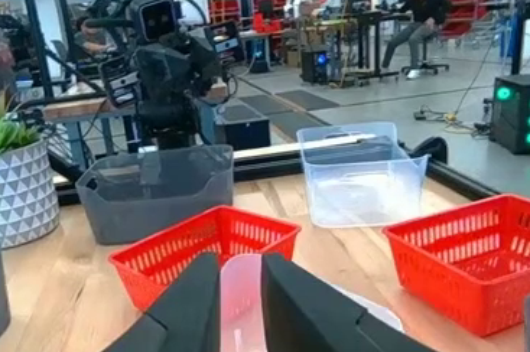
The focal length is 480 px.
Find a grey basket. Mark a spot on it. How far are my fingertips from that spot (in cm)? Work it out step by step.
Where the fingertips would meet: pixel (248, 277), depth: about 10.9 cm
Grey basket: pixel (143, 191), depth: about 62.0 cm
Ahead = object depth - fingertip depth = 62.0 - 10.9 = 51.1 cm
Right of the fingertips: about -8.7 cm
Down from the fingertips: about -2.6 cm
Distance = sqrt(ahead^2 + right^2 + down^2) = sqrt(51.1^2 + (-8.7)^2 + (-2.6)^2) = 51.9 cm
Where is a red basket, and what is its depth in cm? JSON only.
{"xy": [503, 247], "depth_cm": 46.5}
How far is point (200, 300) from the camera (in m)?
0.080
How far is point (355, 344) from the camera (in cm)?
6.5
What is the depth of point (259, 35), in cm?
491.4
